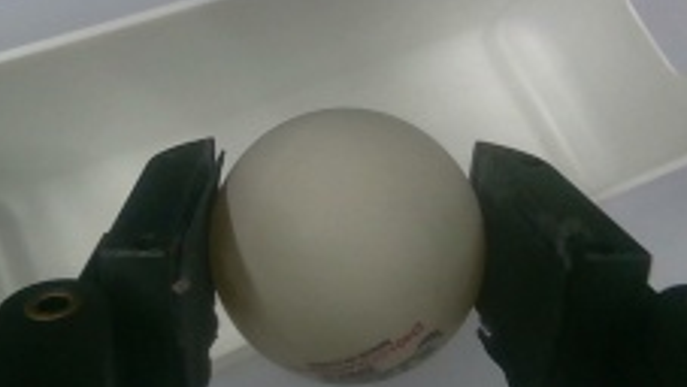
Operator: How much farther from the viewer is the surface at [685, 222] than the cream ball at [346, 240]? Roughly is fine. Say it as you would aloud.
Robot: twenty-three centimetres
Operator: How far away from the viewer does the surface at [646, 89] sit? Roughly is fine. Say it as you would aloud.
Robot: twenty-six centimetres
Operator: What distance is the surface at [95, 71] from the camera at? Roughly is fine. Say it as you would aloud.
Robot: nineteen centimetres
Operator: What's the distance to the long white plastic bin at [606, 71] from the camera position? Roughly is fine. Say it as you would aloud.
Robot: twenty-seven centimetres
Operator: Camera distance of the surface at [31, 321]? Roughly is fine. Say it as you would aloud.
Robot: six centimetres
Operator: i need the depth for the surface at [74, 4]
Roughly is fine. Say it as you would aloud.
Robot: twenty-seven centimetres
